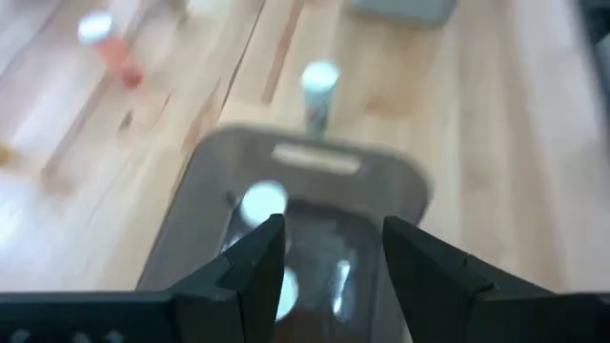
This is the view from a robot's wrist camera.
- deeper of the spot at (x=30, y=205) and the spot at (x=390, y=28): spot at (x=390, y=28)
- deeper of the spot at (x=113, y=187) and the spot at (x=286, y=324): spot at (x=113, y=187)
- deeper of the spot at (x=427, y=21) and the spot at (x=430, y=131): spot at (x=427, y=21)
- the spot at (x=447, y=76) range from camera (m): 0.320
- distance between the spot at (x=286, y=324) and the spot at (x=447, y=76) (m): 0.282
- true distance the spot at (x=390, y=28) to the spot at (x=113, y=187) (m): 0.325
